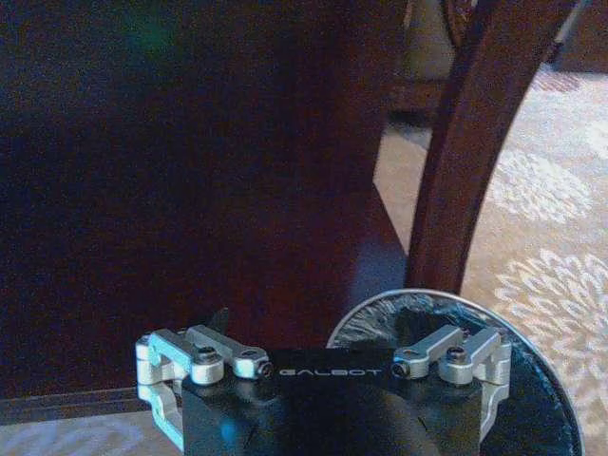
- the point at (271, 183) vs the point at (460, 66) farther: the point at (271, 183)
- the point at (559, 139) vs the point at (435, 90) farther: the point at (559, 139)
- the point at (403, 216) vs the point at (271, 55) farther: the point at (403, 216)
- direct distance the point at (403, 216)–the point at (460, 66): 609 millimetres
- measured depth of the point at (592, 202): 1049 millimetres
